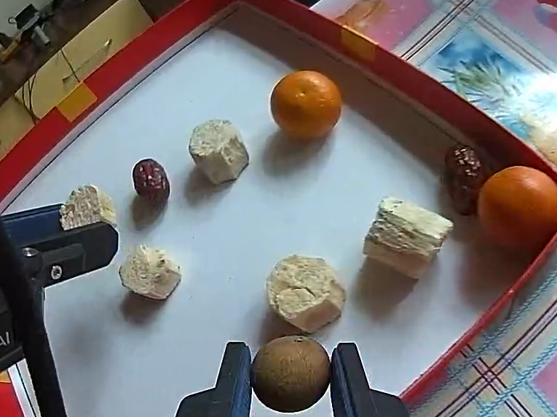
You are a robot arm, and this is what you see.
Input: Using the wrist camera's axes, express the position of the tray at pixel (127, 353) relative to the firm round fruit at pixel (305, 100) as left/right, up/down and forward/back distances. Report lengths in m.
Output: 0.084 meters left, then 0.117 meters down, then 0.003 meters forward
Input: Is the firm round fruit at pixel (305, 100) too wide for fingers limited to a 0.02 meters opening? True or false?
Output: true
